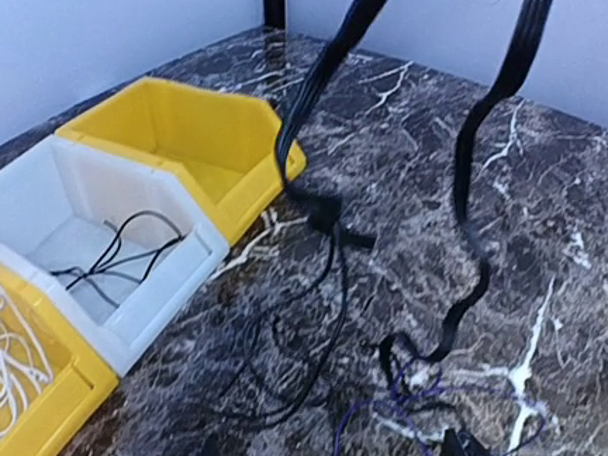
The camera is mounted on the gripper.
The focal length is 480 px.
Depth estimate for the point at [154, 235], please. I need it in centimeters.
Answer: The camera is 35.2 centimeters from the point at [154, 235].
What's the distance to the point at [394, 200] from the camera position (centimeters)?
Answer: Looks like 41.6 centimeters.
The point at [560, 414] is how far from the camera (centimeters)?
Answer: The depth is 25.5 centimeters.
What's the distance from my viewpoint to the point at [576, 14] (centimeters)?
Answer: Its depth is about 53.4 centimeters.
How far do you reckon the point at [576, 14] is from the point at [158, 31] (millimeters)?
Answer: It's about 610 millimeters.
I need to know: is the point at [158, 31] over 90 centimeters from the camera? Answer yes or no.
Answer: No.
